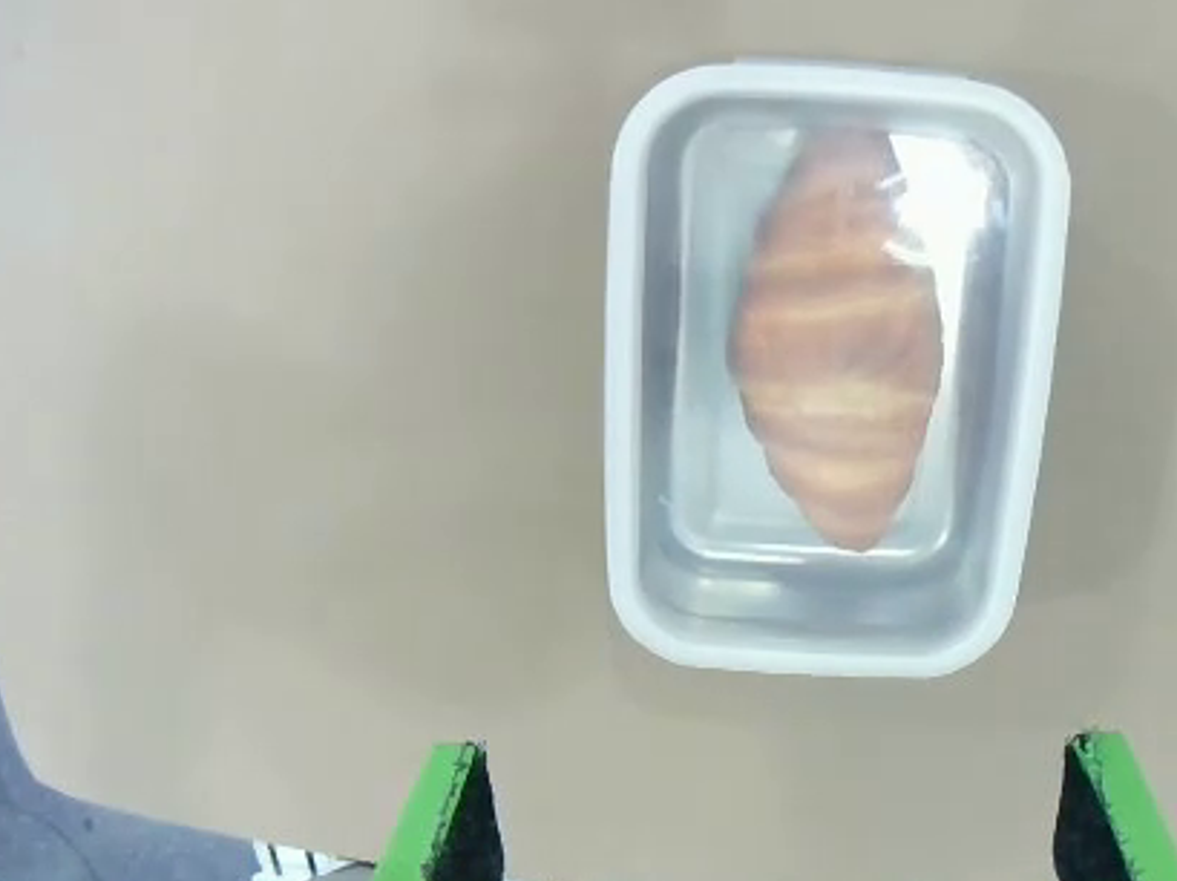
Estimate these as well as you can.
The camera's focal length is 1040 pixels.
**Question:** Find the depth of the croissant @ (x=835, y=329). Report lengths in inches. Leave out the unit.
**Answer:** 12

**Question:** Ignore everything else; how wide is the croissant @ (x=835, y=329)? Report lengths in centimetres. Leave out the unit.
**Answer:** 7

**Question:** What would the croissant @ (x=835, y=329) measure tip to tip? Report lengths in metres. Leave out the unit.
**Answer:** 0.12

